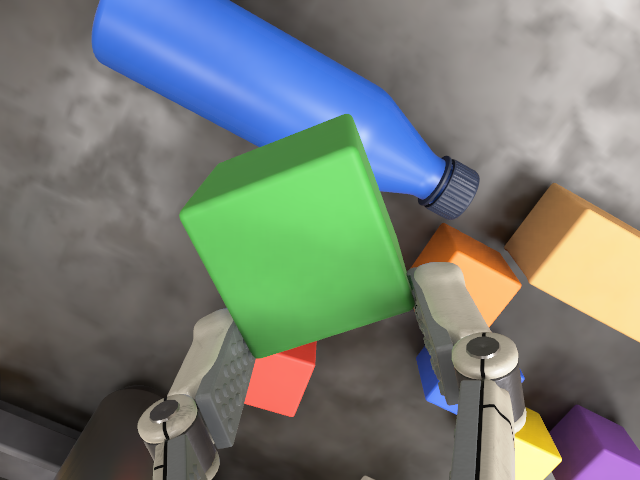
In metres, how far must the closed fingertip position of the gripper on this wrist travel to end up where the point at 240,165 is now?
0.05

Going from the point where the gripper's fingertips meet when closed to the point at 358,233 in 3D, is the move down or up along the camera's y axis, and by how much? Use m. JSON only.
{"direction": "up", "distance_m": 0.026}

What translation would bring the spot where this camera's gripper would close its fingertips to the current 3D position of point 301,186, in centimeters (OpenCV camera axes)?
(-0.6, -3.7, -1.2)

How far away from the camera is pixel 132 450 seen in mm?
318

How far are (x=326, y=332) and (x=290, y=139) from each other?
5.5 cm

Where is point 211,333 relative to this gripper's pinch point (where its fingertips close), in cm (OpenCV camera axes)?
(-2.9, -0.2, 0.2)

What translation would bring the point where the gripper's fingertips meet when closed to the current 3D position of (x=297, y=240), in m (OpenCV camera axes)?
(-0.008, -0.025, -0.007)

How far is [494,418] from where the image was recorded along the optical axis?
3.26 inches

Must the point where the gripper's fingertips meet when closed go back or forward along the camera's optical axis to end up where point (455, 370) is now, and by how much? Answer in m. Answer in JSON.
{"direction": "back", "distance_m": 0.029}

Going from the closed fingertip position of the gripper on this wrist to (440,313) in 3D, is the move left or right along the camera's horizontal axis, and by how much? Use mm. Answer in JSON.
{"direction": "right", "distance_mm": 23}

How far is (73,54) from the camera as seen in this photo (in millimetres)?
287

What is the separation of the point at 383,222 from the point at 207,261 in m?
0.04

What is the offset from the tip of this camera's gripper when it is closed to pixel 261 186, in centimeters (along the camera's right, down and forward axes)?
(-1.5, -3.7, -1.2)

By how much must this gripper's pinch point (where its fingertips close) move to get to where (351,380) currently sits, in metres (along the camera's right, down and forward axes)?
(0.020, 0.075, 0.242)

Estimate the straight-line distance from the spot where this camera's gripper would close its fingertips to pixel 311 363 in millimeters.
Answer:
192

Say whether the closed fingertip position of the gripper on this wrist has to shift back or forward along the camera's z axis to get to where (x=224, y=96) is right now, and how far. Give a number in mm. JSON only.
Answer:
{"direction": "forward", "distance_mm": 114}

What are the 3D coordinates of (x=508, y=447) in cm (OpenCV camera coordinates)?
(2.9, 3.2, 8.1)

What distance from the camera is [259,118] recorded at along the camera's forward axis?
0.24m

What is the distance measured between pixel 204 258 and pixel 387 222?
0.150 feet

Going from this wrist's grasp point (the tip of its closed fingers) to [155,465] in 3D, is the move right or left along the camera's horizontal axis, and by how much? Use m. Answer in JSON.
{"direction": "left", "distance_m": 0.032}
